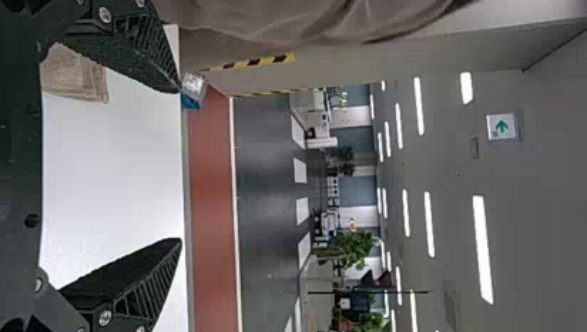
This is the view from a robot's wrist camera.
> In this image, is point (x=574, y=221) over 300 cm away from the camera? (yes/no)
No
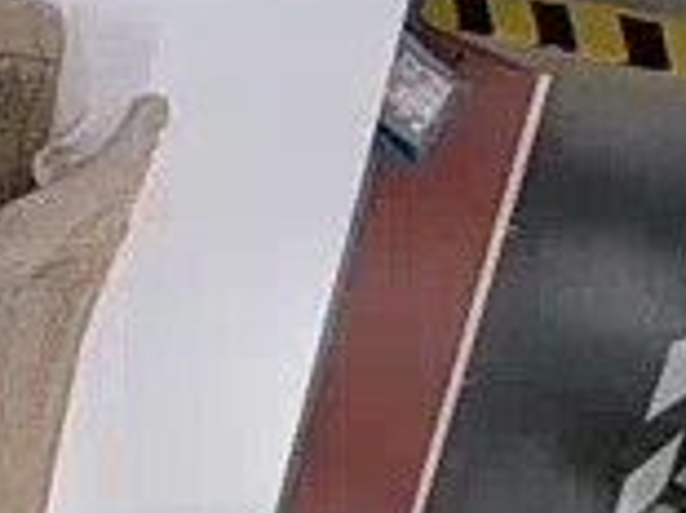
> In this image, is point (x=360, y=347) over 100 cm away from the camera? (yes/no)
Yes
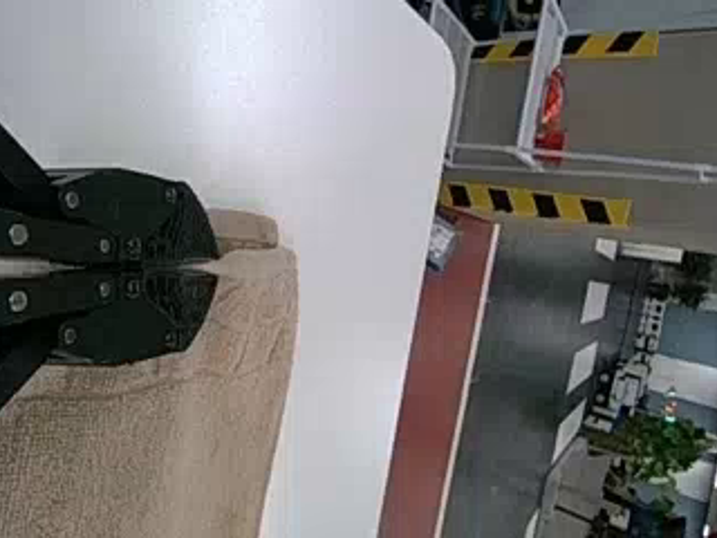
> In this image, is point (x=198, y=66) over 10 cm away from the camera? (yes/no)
Yes
